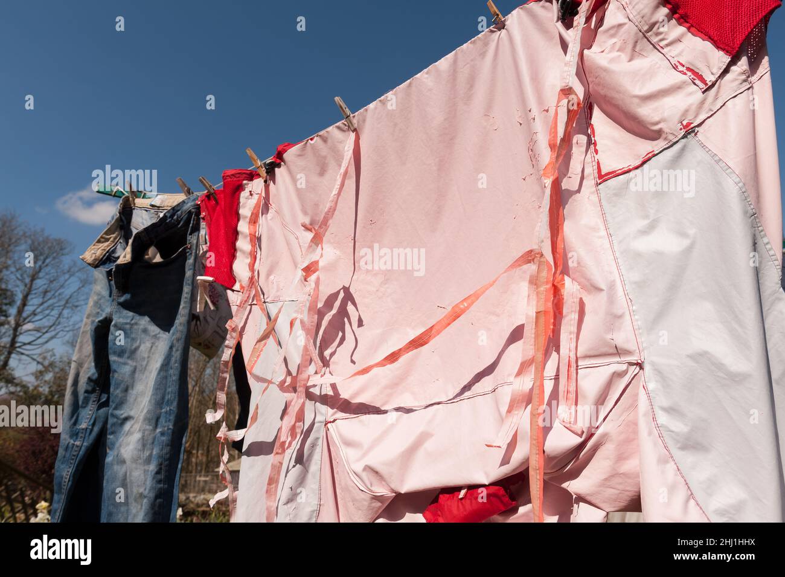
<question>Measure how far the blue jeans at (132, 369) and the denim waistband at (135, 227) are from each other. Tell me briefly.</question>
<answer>approx 43.1 cm</answer>
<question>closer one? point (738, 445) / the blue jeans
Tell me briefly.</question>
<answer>It's point (738, 445).</answer>
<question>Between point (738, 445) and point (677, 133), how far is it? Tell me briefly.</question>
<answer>About 50.7 cm, straight-line.</answer>
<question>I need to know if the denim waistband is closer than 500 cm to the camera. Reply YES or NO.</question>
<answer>YES</answer>
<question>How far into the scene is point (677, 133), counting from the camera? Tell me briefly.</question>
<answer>I'd say 105.1 cm.</answer>
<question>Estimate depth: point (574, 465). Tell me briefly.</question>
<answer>It's roughly 107.9 cm from the lens.</answer>
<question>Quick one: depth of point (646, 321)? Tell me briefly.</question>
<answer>I'd estimate 102.7 cm.</answer>
